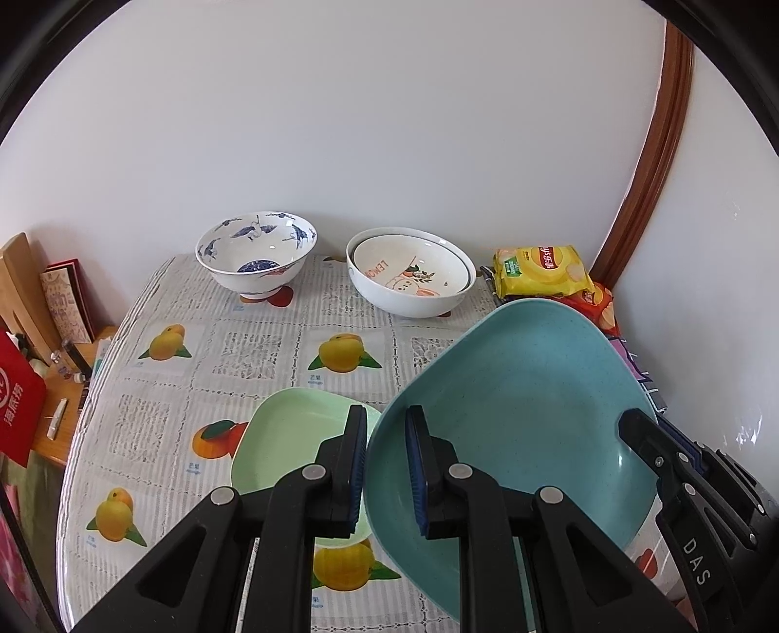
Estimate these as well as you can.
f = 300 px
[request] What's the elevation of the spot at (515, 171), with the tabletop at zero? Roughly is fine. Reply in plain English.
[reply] It's 21 centimeters up.
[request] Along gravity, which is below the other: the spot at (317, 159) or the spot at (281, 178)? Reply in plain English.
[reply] It's the spot at (281, 178).
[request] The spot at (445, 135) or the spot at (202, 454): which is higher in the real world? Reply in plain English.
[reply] The spot at (445, 135) is higher.
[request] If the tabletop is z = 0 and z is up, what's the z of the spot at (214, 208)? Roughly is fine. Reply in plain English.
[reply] Its height is 9 centimeters.
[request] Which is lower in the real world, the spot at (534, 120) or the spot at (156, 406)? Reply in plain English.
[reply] The spot at (156, 406) is lower.
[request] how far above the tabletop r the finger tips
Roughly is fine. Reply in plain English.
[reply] The tips are 17 centimeters up.
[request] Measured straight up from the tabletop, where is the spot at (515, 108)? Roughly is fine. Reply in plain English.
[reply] Its height is 33 centimeters.
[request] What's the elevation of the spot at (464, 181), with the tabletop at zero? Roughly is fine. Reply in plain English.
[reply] Its height is 17 centimeters.
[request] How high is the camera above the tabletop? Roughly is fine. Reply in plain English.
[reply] The camera is at 29 centimeters.
